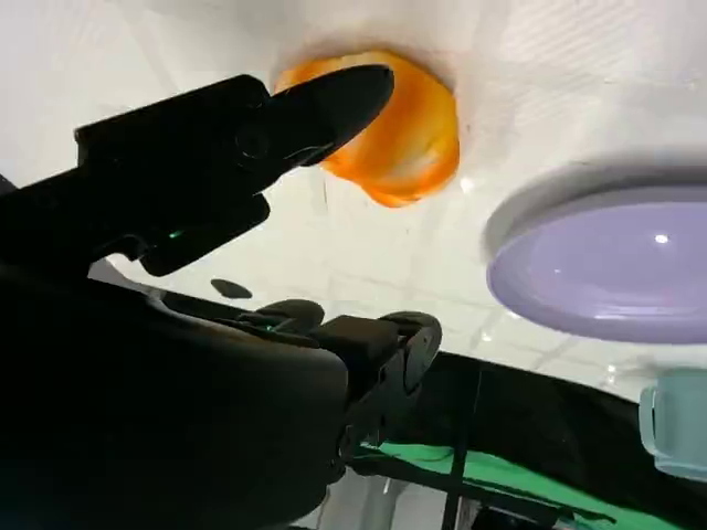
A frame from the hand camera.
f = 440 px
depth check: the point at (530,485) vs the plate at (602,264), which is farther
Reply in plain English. Ranking the point at (530,485) and the plate at (602,264) by depth, the farther comes out as the point at (530,485).
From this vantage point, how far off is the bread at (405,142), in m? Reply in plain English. Looking through the camera, the bread at (405,142) is about 0.211 meters away.
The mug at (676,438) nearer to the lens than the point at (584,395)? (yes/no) Yes.
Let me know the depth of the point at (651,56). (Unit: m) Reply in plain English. The depth of the point at (651,56) is 0.176 meters.
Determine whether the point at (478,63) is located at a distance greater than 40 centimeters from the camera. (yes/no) No.
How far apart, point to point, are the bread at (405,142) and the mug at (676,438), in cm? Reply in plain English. The 3D distance between the bread at (405,142) and the mug at (676,438) comes to 40.9 centimeters.
